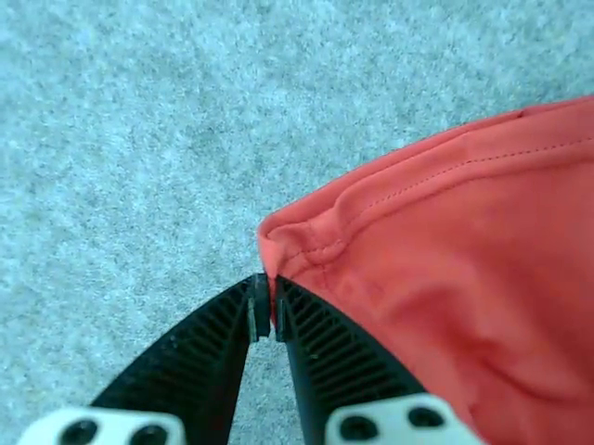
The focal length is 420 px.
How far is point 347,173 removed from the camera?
162mm

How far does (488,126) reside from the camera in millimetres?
156

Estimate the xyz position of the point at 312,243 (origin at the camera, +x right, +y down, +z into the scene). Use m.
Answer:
(0.010, 0.010, 0.161)

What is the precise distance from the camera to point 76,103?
0.171 m

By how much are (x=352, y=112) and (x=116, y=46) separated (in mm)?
96

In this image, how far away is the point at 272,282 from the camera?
5.44 inches

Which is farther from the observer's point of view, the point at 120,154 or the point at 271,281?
the point at 120,154

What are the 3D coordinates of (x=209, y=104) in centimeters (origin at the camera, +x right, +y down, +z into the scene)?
(-3.0, -4.5, 16.7)

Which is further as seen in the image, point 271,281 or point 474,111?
point 474,111

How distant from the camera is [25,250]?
0.605 feet

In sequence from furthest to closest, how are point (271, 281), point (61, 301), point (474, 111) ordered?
point (61, 301) > point (474, 111) > point (271, 281)

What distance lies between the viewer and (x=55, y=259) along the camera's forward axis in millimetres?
184

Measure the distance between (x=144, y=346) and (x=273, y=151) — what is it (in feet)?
0.338

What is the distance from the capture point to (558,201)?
158 millimetres

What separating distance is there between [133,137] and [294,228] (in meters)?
0.076

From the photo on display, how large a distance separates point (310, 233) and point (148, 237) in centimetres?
7.0

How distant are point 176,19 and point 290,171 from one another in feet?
0.238

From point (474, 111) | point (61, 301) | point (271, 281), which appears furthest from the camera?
point (61, 301)

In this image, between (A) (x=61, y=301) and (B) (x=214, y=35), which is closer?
(B) (x=214, y=35)

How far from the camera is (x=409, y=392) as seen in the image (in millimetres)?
83

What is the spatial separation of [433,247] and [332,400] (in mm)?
97

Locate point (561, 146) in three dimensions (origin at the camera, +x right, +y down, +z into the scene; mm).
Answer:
(100, -26, 153)

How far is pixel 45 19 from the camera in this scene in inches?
6.57
